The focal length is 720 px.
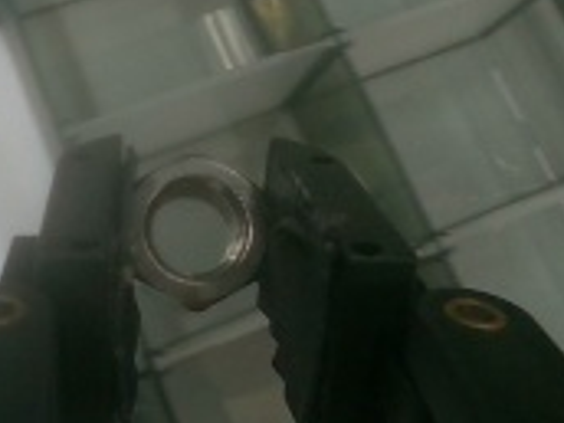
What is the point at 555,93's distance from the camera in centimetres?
21.6

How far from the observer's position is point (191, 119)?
16.6cm

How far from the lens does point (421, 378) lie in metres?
0.07

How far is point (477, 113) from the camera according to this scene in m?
0.21

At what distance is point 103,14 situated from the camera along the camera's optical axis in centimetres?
18.6

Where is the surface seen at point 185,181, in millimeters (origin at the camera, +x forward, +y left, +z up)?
(93, 13, 4)

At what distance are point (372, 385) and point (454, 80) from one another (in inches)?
5.70

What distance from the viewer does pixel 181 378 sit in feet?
0.57

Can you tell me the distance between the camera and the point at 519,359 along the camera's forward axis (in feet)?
0.23

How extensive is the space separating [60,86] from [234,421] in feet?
0.31

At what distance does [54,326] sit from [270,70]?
0.326ft

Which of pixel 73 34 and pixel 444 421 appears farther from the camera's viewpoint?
pixel 73 34

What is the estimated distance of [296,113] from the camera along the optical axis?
0.19 meters

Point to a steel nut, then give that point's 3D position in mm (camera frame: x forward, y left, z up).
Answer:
[195,227], at (95, 12, -2)

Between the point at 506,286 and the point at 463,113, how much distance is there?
0.05 metres

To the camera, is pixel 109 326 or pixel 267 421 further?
pixel 267 421

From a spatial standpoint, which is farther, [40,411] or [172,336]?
[172,336]

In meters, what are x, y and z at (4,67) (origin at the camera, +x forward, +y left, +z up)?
(0.177, 0.073, 0.038)
